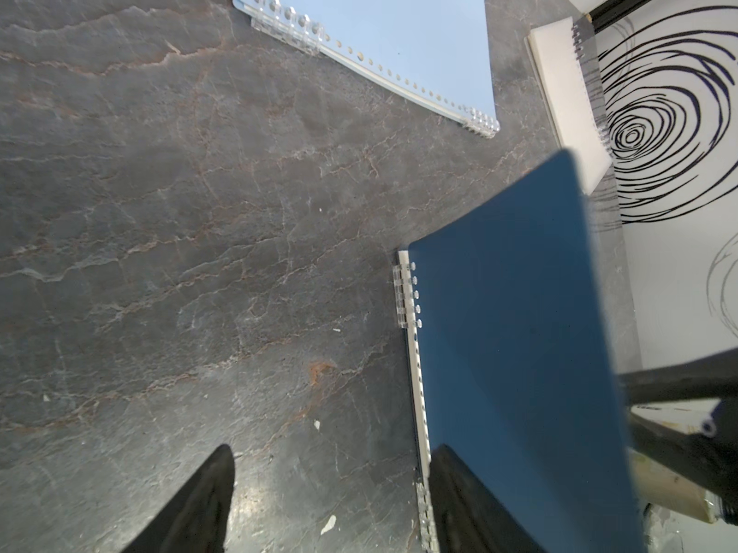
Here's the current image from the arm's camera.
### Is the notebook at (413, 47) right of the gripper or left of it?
right

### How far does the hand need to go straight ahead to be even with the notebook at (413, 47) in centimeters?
25cm

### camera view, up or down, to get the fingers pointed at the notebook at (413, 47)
up

